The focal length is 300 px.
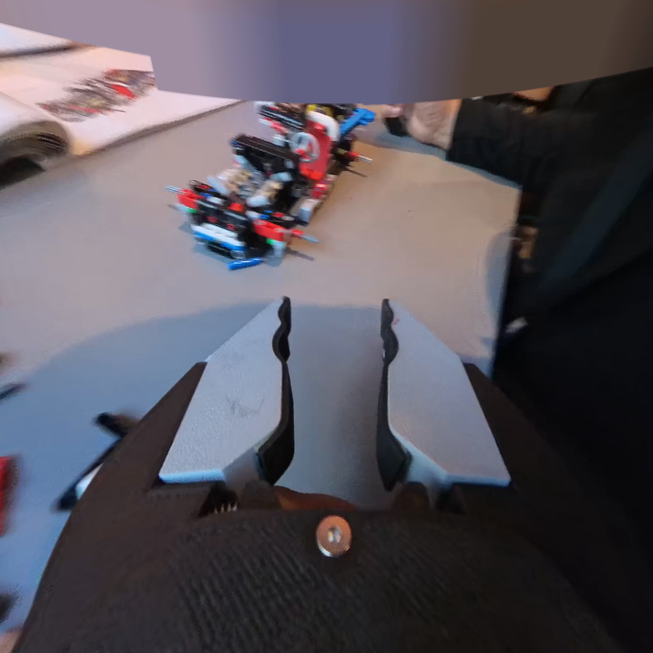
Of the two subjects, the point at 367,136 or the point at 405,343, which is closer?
the point at 405,343

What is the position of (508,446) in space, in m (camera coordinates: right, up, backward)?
(0.042, -0.027, -0.067)

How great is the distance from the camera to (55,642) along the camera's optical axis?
43mm

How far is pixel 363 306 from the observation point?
22.9 centimetres

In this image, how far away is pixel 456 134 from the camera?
0.380 meters

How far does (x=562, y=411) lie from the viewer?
0.190 m

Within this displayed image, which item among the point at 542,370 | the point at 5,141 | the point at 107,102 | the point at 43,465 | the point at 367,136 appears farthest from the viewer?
the point at 367,136

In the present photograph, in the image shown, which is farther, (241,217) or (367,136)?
(367,136)

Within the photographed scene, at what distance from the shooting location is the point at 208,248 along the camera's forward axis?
0.235 m

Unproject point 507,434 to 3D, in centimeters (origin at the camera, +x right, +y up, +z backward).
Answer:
(4.4, -2.6, -6.9)

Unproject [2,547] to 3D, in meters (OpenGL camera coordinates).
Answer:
(-0.132, -0.090, -0.126)

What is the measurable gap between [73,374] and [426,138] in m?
0.462

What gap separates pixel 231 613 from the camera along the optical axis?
0.042m

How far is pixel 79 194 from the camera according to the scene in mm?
250

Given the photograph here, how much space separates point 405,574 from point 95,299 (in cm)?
22.8

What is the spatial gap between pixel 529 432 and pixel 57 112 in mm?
450

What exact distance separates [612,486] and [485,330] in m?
0.119

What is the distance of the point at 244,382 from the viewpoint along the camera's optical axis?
3.39 inches

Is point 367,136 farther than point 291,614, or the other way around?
point 367,136

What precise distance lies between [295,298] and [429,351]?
0.143 meters

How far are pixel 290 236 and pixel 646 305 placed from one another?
0.230m

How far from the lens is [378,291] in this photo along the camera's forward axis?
241 millimetres

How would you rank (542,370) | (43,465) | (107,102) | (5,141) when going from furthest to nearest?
(107,102), (5,141), (542,370), (43,465)
